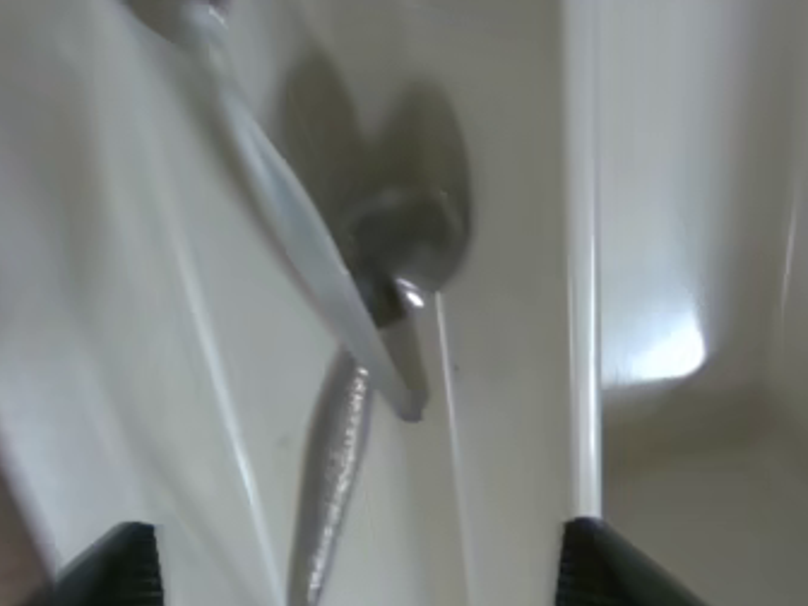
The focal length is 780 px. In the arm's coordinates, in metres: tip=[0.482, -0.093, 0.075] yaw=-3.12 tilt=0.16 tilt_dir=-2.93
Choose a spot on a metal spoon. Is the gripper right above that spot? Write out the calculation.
Metal spoon: pixel (407, 232)
Going straight down, the gripper lands at: (303, 289)
Gap right in the image ≈ 0.021 m
Gap up in the image ≈ 0.015 m
Image right, in the arm's axes = (cos(yaw), sin(yaw)) = (cos(-3.12), sin(-3.12)) = (-1.000, -0.022)
Image up, in the arm's axes = (-sin(yaw), cos(yaw)) = (0.022, -1.000)
Move = gap right × image right + gap up × image up = 0.021 × (-1.000, -0.022) + 0.015 × (0.022, -1.000) = (-0.021, -0.015) m
Goal = tip + move = (0.482, -0.093) + (-0.021, -0.015) = (0.461, -0.108) m
Distance to move = √((-0.021)² + (-0.015)²) = 0.026 m
Lined up (within 0.02 m)? 0.026 ≥ 0.02, so no
